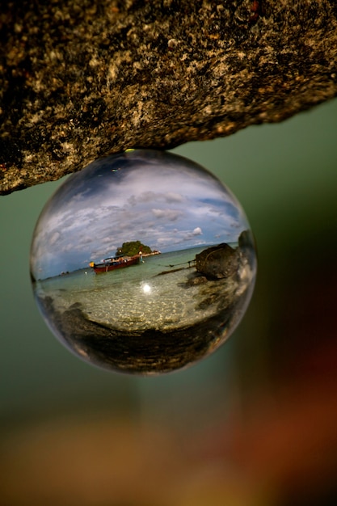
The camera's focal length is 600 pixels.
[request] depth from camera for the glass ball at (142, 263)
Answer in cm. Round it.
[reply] roughly 21 cm
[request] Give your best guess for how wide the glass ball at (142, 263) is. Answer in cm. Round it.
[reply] roughly 8 cm
